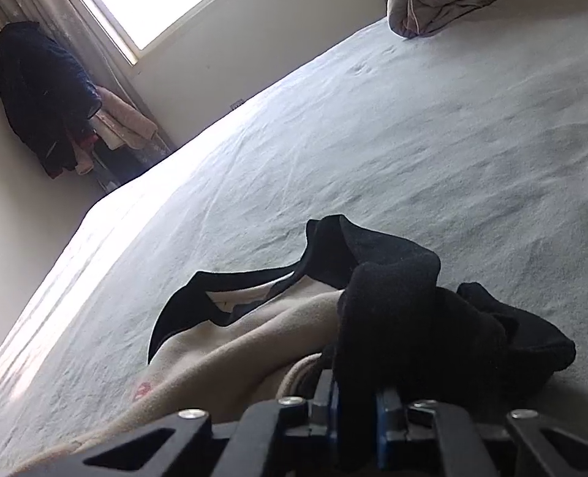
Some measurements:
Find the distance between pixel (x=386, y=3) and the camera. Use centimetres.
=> ~216.0 centimetres
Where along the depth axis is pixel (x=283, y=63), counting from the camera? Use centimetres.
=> ~241.3 centimetres
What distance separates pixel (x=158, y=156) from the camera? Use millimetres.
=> ~2656 millimetres
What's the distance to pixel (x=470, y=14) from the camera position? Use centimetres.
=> ~75.6 centimetres
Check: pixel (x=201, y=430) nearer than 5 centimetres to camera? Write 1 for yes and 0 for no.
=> 0
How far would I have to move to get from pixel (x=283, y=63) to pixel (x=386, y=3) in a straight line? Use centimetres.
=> ~64.7 centimetres
